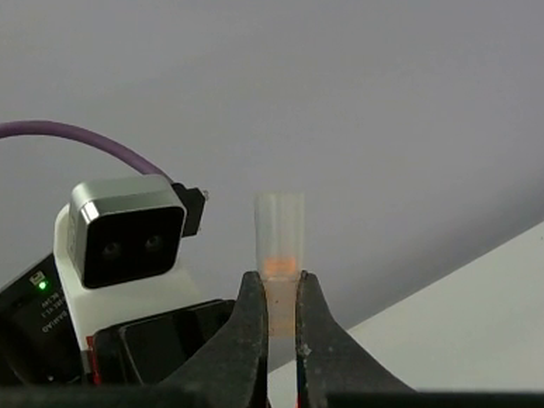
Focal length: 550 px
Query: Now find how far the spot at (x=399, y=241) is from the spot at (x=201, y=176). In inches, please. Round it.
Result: Measured in 3D, the distance from the spot at (x=201, y=176) to the spot at (x=399, y=241) is 12 in.
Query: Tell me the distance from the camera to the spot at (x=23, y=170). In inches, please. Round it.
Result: The distance between the camera and the spot at (x=23, y=170) comes out to 25 in.
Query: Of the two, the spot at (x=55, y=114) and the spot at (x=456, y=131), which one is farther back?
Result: Of the spot at (x=55, y=114) and the spot at (x=456, y=131), the one farther from the camera is the spot at (x=456, y=131).
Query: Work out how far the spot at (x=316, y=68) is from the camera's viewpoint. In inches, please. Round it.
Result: The estimated depth of the spot at (x=316, y=68) from the camera is 27 in.
